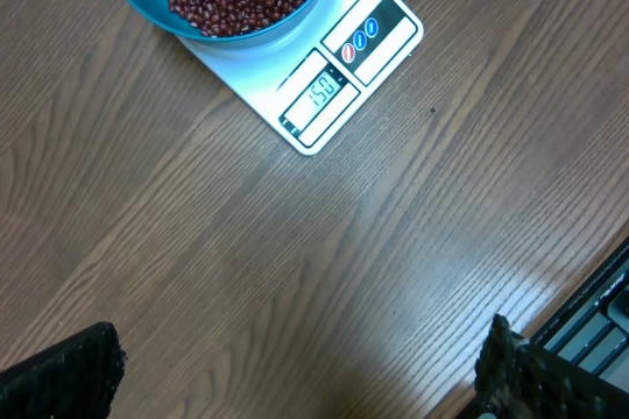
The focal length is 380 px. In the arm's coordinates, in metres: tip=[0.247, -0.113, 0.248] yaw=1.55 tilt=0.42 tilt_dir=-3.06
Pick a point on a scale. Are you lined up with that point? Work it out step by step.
Scale: at (306, 77)
Where the gripper would land: (318, 237)
Offset right in the picture ≈ -0.011 m
Offset up in the picture ≈ 0.141 m
Picture right, in the arm's axes = (cos(yaw), sin(yaw)) = (cos(1.55), sin(1.55)) = (0.021, 1.000)
Picture up, in the arm's axes = (-sin(yaw), cos(yaw)) = (-1.000, 0.021)
Move = offset right * picture right + offset up * picture up = -0.011 * (0.021, 1.000) + 0.141 * (-1.000, 0.021) = (-0.141, -0.008) m
New position = tip + move = (0.247, -0.113) + (-0.141, -0.008) = (0.106, -0.121) m
Distance to move = sqrt((-0.141)^2 + (-0.008)^2) = 0.141 m
Lined up (within 0.02 m)? 0.141 >= 0.02, so no
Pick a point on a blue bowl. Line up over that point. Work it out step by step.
Blue bowl: at (169, 25)
Where the gripper would land: (318, 237)
Offset right in the picture ≈ -0.106 m
Offset up in the picture ≈ 0.159 m
Picture right, in the arm's axes = (cos(yaw), sin(yaw)) = (cos(1.55), sin(1.55)) = (0.021, 1.000)
Picture up, in the arm's axes = (-sin(yaw), cos(yaw)) = (-1.000, 0.021)
Move = offset right * picture right + offset up * picture up = -0.106 * (0.021, 1.000) + 0.159 * (-1.000, 0.021) = (-0.161, -0.103) m
New position = tip + move = (0.247, -0.113) + (-0.161, -0.103) = (0.086, -0.216) m
Distance to move = sqrt((-0.161)^2 + (-0.103)^2) = 0.191 m
Lined up already (within 0.02 m)? 0.191 >= 0.02, so no
